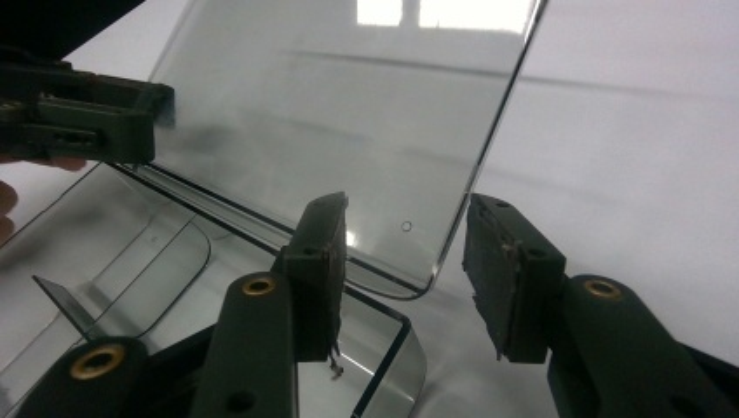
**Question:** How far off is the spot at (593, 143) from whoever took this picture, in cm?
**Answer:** 17.1 cm

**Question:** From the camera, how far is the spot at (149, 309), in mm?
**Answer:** 168 mm

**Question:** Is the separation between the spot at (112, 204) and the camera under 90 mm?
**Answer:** no

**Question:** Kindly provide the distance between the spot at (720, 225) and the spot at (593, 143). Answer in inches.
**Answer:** 2.2 in

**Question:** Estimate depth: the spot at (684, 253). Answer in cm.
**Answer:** 13.2 cm

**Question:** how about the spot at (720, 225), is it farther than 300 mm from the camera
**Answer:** no

